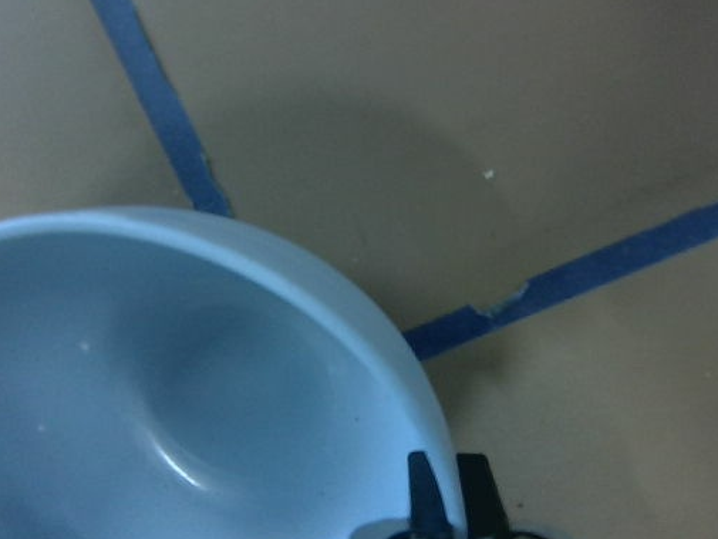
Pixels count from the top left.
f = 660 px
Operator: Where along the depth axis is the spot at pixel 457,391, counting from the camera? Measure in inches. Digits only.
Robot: 7.6
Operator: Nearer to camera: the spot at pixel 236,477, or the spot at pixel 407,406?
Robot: spot at pixel 407,406
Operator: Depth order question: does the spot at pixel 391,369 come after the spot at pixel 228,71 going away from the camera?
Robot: No
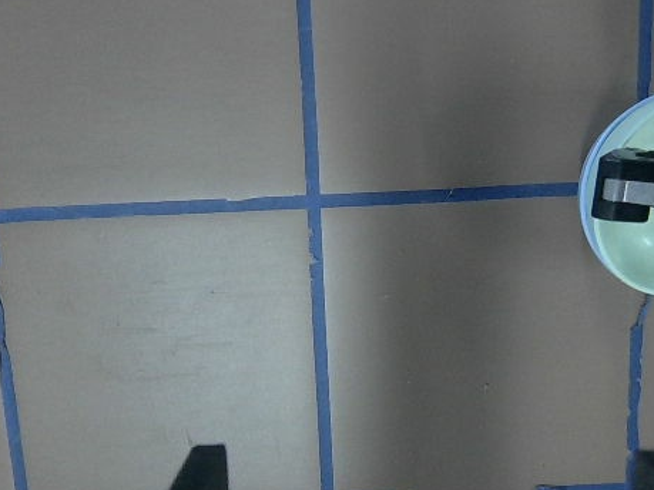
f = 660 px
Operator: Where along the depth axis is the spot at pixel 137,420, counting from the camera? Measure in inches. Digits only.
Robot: 20.6
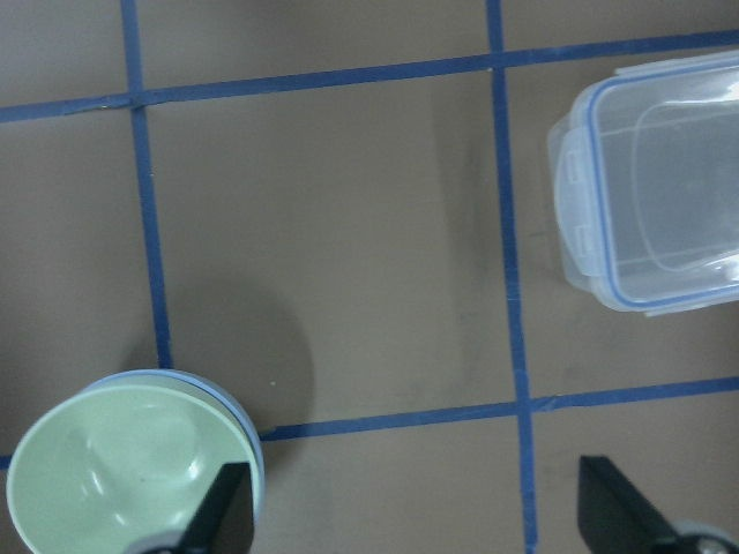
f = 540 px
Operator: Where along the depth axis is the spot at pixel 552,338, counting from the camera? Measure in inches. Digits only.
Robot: 14.8
